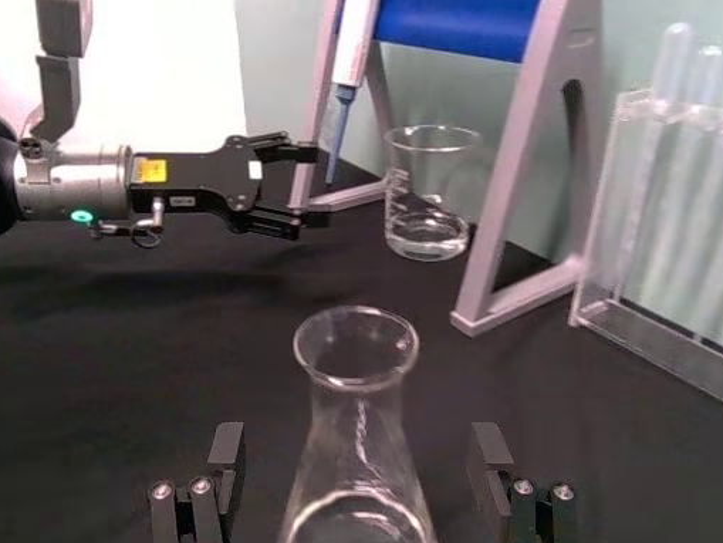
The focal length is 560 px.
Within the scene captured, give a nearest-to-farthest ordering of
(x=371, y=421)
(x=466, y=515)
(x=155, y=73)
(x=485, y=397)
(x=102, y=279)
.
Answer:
(x=371, y=421) < (x=466, y=515) < (x=485, y=397) < (x=102, y=279) < (x=155, y=73)

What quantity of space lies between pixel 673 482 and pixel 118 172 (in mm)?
407

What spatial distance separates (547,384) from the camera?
1.329 feet

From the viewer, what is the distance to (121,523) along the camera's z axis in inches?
11.75

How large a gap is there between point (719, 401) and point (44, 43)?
48.2cm

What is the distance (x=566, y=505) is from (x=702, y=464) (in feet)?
0.867

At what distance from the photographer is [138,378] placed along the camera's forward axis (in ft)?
1.321

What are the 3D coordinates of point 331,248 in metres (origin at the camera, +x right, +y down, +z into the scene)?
(-0.032, -0.025, 0.589)

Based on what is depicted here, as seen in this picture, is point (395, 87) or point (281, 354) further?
point (395, 87)

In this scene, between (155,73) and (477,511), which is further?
(155,73)

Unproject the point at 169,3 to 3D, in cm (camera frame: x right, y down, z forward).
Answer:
(-34.0, -47.5, 96.0)

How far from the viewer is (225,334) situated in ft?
1.480

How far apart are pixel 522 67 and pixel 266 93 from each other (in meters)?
0.696

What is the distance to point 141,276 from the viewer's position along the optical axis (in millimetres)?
536

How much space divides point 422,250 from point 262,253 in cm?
16.4

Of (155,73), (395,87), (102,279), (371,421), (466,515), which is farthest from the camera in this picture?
(155,73)

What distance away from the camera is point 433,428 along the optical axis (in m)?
0.366

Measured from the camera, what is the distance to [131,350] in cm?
43.4

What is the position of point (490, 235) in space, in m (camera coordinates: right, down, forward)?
(0.097, -0.028, 0.429)

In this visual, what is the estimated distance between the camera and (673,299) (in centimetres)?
46.5

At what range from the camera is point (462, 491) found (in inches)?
12.76

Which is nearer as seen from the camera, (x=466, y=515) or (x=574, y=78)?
(x=466, y=515)

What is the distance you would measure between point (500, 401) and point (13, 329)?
397 mm
